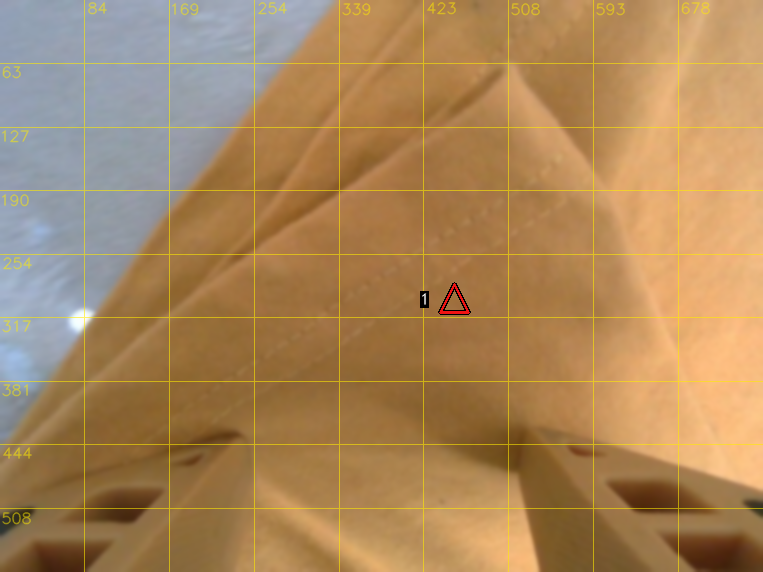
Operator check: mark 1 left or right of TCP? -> Right.
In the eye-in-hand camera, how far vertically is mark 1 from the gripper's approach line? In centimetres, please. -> Up: 3.1 cm.
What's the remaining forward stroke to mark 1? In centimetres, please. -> 0.9 cm.
